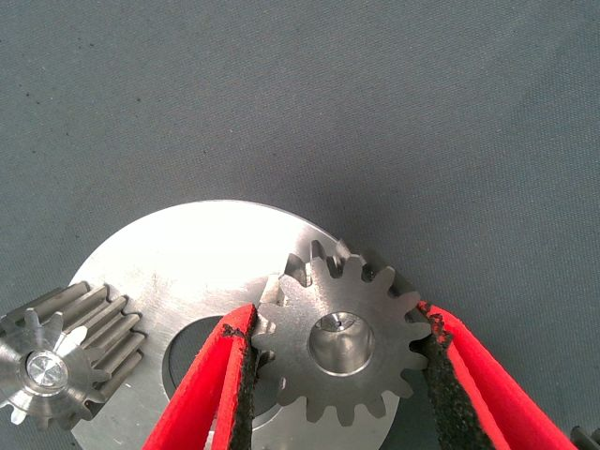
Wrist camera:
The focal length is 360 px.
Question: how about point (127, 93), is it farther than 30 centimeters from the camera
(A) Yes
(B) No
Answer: (B)

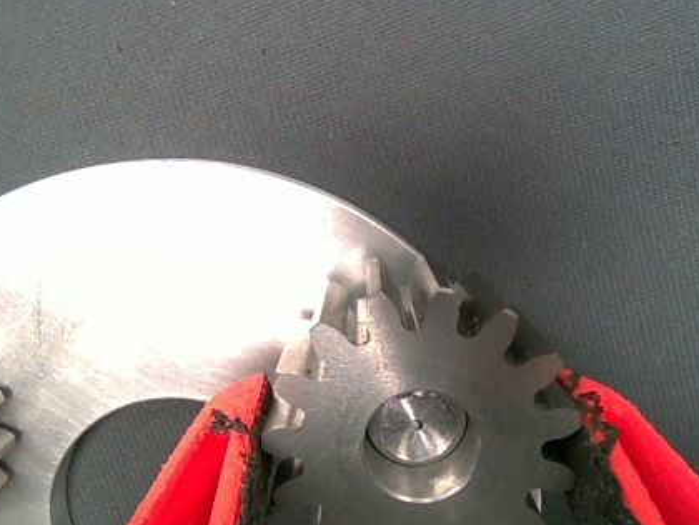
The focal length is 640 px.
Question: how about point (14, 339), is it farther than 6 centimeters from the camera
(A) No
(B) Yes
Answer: (B)

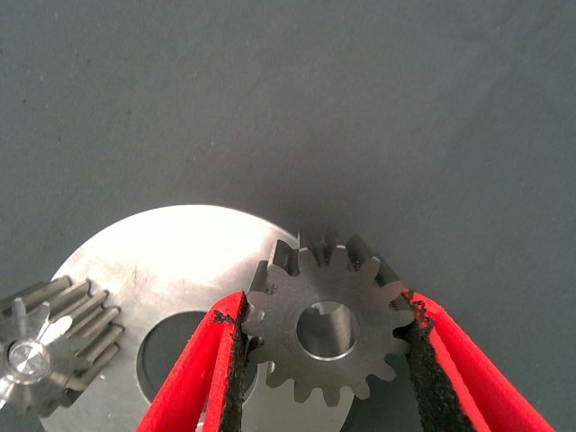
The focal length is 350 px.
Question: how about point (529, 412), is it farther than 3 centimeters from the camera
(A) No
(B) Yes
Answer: (B)

